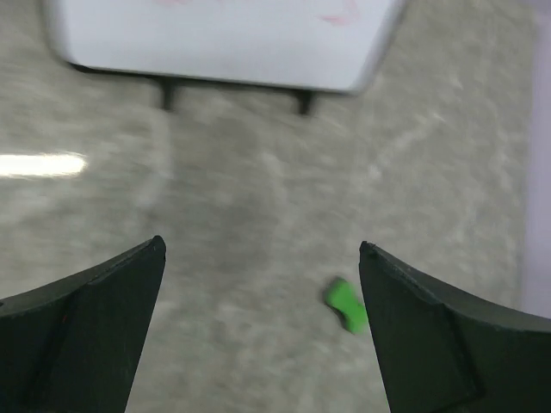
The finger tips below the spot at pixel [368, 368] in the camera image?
No.

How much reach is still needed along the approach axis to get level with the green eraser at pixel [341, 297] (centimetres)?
Looks like 9.5 cm.

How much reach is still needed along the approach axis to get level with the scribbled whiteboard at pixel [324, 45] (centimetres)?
Looks like 24.8 cm.

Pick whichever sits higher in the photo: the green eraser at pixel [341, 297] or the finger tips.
In the photo, the finger tips appear higher than the green eraser at pixel [341, 297].

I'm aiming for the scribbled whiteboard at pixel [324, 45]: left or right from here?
I'm going with right.

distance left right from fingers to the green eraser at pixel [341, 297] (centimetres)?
My estimate is 8.5 cm right.

